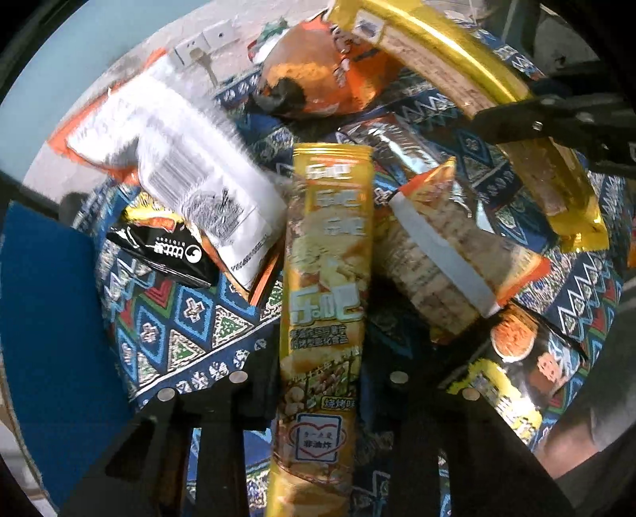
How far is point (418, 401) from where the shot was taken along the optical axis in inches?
2.54

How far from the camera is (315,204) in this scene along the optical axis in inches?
3.62

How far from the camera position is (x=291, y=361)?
8.8cm

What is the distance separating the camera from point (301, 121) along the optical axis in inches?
6.50

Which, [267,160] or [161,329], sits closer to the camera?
[161,329]

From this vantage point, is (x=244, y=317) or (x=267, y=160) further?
(x=267, y=160)

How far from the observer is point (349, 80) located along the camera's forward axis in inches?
5.25

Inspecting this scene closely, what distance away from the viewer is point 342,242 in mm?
91

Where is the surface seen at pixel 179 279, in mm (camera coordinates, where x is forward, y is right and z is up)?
(132, -84, -7)

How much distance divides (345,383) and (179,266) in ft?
0.357

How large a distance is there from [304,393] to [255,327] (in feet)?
0.185

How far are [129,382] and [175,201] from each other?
0.423ft

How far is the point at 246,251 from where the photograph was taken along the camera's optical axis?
0.377 ft

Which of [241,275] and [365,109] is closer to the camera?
[241,275]

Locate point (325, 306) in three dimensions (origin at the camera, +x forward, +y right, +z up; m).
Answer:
(0.090, 0.003, -0.014)

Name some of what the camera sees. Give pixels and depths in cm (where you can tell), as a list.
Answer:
- blue cardboard box (47, 338)
- orange puffed bag (326, 80): 12.7 cm
- long yellow chip pack (326, 278): 9.1 cm
- black-and-yellow pack (167, 250): 12.5 cm
- cracker sleeve (445, 254)
- white-and-orange chip bag (190, 170)

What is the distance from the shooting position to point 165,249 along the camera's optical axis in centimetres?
12.4

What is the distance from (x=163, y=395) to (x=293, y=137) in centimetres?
17.6
